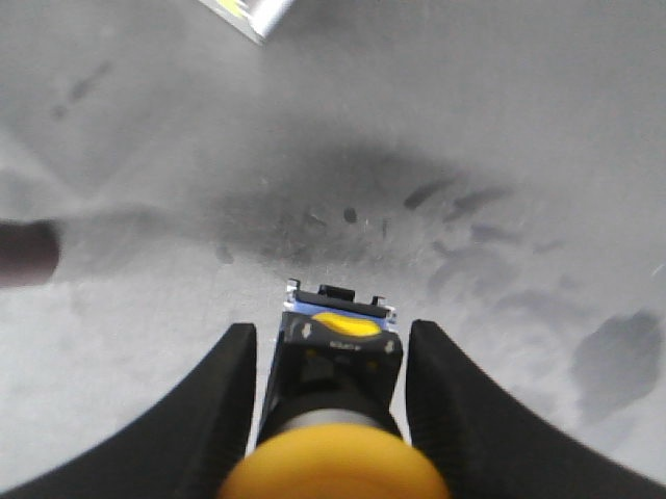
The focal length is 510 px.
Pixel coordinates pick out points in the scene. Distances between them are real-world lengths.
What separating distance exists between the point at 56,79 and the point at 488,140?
0.662 ft

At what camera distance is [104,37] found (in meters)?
0.242

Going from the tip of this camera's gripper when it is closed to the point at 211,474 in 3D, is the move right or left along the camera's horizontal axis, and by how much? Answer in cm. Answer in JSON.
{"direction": "left", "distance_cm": 1.8}

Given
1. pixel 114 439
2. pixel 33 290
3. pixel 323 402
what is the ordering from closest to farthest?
1. pixel 114 439
2. pixel 323 402
3. pixel 33 290

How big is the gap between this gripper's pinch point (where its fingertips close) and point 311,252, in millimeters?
119

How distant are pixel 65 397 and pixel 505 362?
19.7cm

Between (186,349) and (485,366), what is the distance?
13.5cm

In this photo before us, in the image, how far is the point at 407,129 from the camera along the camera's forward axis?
0.792 ft

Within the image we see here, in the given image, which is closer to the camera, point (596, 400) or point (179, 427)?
point (179, 427)

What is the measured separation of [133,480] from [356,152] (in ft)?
0.635

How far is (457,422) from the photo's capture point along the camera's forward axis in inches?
3.24

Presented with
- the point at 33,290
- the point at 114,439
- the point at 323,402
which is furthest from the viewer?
the point at 33,290

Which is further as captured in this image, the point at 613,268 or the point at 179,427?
the point at 613,268

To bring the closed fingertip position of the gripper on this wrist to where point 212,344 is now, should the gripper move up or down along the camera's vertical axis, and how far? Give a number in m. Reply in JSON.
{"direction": "down", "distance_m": 0.020}

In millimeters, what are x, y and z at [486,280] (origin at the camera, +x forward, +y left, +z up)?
(237, -71, -21)

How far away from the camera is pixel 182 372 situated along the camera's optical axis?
0.232 meters

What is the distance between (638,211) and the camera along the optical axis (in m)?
0.240

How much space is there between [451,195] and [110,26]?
17.7 cm

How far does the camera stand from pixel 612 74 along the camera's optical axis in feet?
0.802

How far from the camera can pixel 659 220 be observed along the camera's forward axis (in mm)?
240

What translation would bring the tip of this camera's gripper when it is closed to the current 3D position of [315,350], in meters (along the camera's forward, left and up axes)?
(-0.015, 0.003, 0.006)

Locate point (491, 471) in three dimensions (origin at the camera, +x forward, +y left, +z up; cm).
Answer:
(6.6, -2.0, -3.0)

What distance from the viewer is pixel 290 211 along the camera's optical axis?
23.8cm

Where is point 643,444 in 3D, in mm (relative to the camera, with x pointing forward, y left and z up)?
(233, -140, -95)

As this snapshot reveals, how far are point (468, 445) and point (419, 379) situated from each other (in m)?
0.030

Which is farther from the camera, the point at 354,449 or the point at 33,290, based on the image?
the point at 33,290

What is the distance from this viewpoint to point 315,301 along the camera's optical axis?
0.132m
